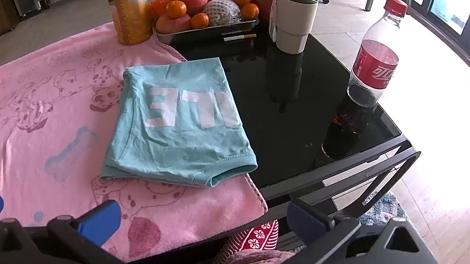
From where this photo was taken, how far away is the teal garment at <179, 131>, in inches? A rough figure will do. ~15 in
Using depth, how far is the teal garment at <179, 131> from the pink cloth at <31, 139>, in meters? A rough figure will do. ~0.29 m
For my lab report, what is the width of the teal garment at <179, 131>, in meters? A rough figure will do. ~0.19 m
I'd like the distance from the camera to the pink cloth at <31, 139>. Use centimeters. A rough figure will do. ~41 cm
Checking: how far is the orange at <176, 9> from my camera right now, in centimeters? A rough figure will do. ~50 cm
